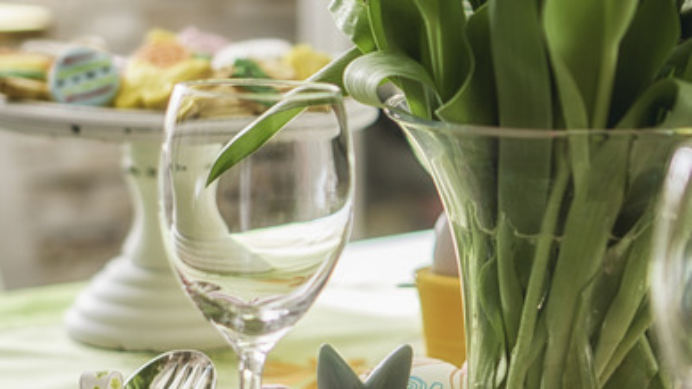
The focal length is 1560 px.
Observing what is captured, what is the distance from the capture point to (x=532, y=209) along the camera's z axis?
663mm

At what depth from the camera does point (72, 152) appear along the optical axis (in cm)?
283

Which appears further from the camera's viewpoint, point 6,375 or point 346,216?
point 6,375

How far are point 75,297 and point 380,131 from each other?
6.69ft

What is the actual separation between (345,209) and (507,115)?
0.09 meters

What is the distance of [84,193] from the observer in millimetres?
2866

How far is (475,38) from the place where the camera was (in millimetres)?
681

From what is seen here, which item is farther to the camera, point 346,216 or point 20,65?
point 20,65

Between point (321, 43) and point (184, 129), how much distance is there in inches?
96.7

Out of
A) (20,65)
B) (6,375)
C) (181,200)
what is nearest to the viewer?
(181,200)

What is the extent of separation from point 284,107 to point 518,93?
103 millimetres

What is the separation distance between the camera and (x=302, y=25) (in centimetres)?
314

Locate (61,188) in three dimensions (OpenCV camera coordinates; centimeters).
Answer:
(-52, -1, 283)

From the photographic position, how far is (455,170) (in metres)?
0.67

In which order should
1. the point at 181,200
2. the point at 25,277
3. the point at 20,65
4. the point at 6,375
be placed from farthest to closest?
the point at 25,277, the point at 20,65, the point at 6,375, the point at 181,200

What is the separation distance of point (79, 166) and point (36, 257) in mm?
183

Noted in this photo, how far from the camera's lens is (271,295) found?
0.61 m

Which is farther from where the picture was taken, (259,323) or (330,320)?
(330,320)

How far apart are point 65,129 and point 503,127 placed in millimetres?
497

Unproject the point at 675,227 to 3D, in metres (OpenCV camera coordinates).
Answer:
(0.11, 0.01, 0.52)

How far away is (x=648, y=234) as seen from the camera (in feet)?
2.20

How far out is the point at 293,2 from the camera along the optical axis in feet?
10.3

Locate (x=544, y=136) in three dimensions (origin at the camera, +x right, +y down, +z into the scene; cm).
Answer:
(8, -2, 64)
